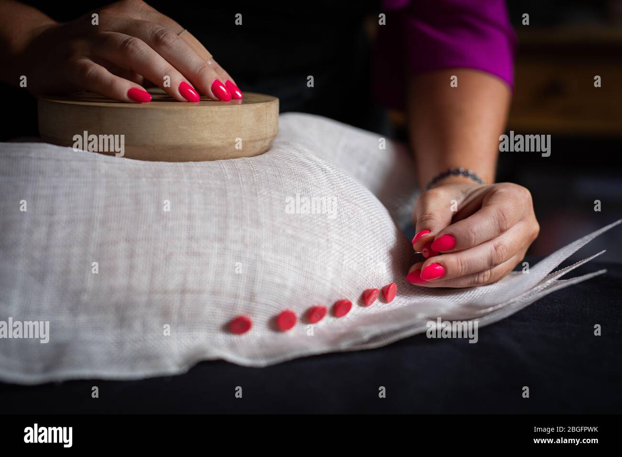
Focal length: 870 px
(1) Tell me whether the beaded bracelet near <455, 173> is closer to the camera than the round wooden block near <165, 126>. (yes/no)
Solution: No
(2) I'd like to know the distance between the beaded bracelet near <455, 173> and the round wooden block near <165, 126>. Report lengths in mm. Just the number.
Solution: 268
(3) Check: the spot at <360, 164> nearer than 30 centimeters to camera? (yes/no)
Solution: No
